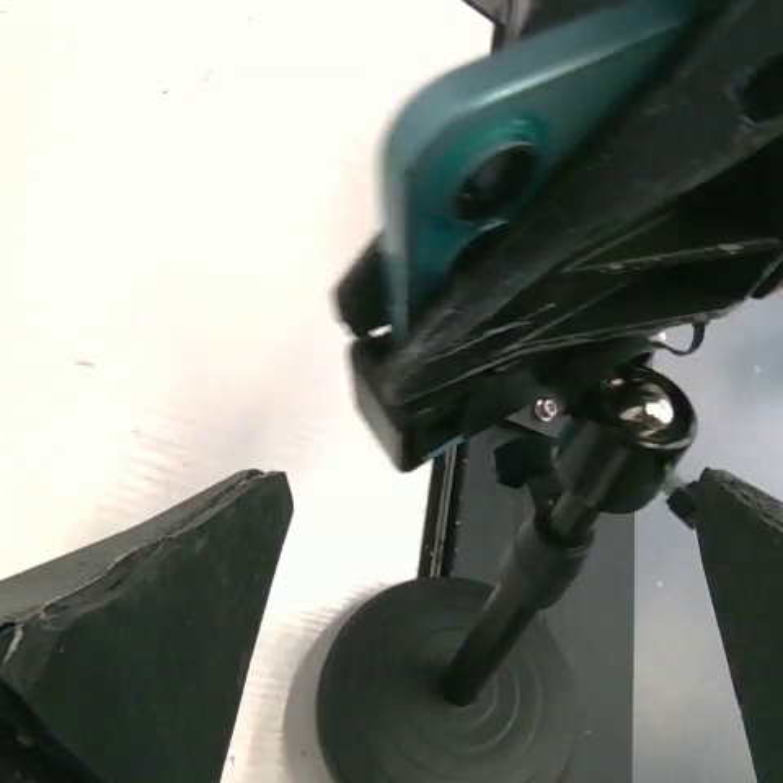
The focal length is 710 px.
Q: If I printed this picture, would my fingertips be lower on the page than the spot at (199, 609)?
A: No.
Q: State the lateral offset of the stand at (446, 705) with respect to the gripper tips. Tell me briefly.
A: I'd say 0.7 inches left.
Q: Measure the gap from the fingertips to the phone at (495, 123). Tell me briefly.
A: Roughly 3.1 inches.
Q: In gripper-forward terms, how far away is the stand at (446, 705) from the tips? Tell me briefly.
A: 0.4 inches along the approach axis.
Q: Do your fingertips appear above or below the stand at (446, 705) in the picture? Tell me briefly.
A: The fingertips appear above the stand at (446, 705) in the picture.
